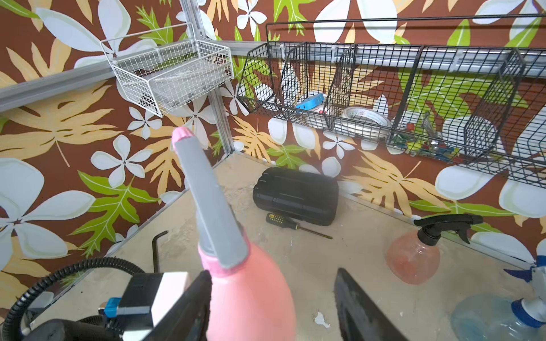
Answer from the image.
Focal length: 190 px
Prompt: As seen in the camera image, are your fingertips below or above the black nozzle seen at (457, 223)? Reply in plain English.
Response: In the camera image, the fingertips are below the black nozzle seen at (457, 223).

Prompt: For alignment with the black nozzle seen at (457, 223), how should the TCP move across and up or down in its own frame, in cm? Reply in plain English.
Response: The alignment correction needed for the black nozzle seen at (457, 223) in gripper coordinates is 31.7 centimetres right and 13.4 centimetres down.

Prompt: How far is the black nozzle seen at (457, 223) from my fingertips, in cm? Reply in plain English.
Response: The straight-line distance between the gripper tips and the black nozzle seen at (457, 223) is 39.5 centimetres.

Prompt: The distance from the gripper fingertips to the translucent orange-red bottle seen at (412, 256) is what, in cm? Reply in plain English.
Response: The translucent orange-red bottle seen at (412, 256) sits 42.7 centimetres from the gripper's fingertips.

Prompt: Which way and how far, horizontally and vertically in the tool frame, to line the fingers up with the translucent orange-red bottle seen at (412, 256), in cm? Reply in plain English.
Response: To line the gripper up with the translucent orange-red bottle seen at (412, 256) in its own frame, it should move 28.5 centimetres right and 23.4 centimetres down.

